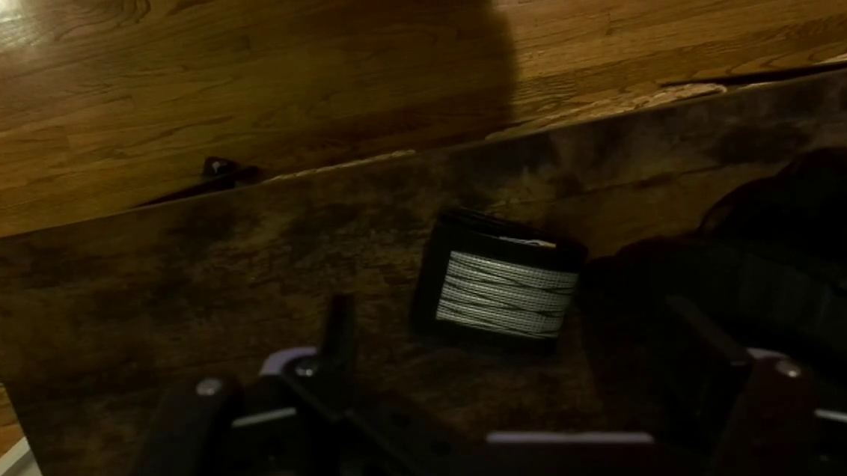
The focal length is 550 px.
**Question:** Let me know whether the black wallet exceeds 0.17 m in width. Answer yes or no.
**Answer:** No

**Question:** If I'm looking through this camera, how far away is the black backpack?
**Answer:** 0.338 m

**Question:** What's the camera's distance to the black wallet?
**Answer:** 0.404 m

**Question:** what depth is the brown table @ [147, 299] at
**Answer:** 0.430 m

